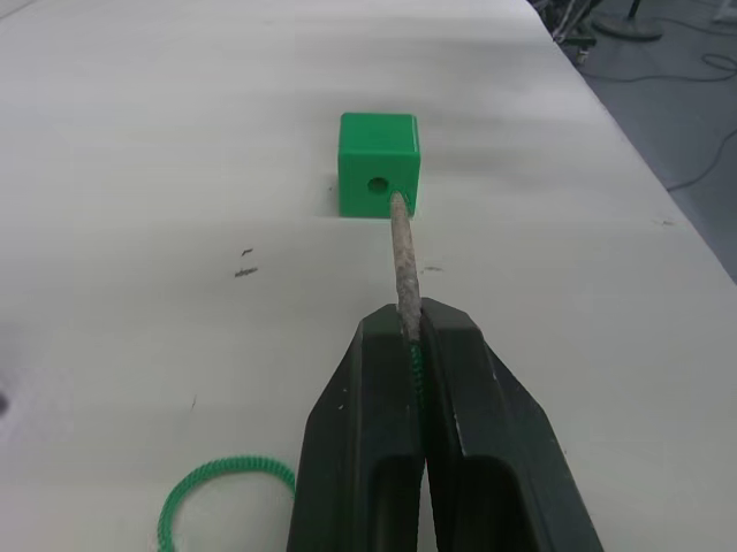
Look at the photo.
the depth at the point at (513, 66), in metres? 0.282
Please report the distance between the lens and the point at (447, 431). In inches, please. 2.5
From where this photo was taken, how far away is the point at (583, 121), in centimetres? 23.2
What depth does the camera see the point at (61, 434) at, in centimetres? 11.0
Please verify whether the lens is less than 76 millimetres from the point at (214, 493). no
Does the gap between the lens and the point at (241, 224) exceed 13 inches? no
